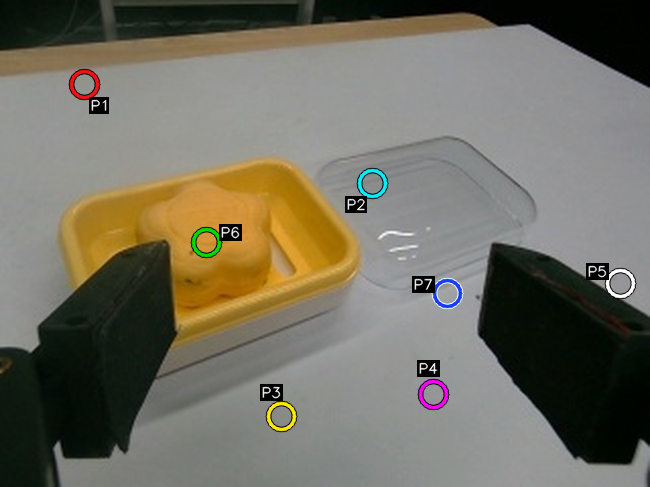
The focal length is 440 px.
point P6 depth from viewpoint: 7 inches
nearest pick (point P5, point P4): point P4
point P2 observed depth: 12 inches
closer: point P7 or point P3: point P3
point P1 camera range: 13 inches
